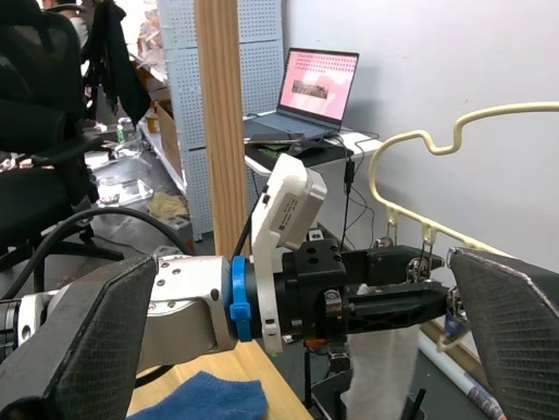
Out of the point at (511, 307) and the point at (79, 170), which is closer in? Answer: The point at (511, 307)
Depth to the point at (209, 391), please. Use cm. Answer: Around 44.0cm
Can you tell how far the point at (421, 291) is from the camera in cm? Answer: Around 25.7cm
